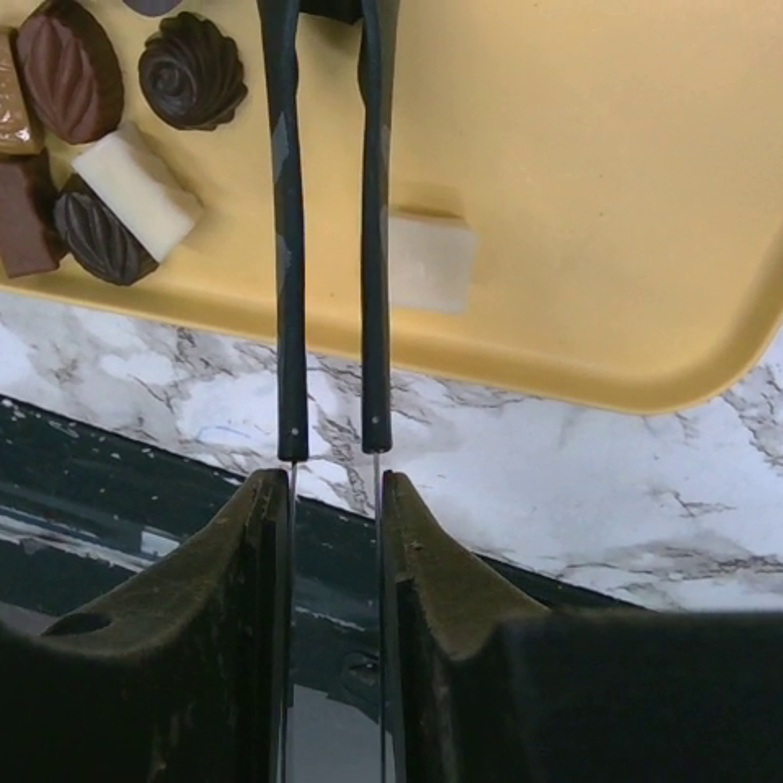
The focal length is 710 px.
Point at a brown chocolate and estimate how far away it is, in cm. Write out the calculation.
Position in the image: (13, 183)
Opposite edges: (6, 155), (31, 274)
Size in the image = √((31 - 6)² + (274 - 155)²) = 122 px
True size ≈ 3.4 cm
Depth = focal length × true size / size in the image = 710 × 3.4 / 122 = 19.8 cm
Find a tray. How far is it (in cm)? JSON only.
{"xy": [648, 139], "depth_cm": 19.7}
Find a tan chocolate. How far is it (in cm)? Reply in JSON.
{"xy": [4, 123], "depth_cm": 19.0}
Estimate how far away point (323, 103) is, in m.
0.198
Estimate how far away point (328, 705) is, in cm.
37.0
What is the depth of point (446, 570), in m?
0.091
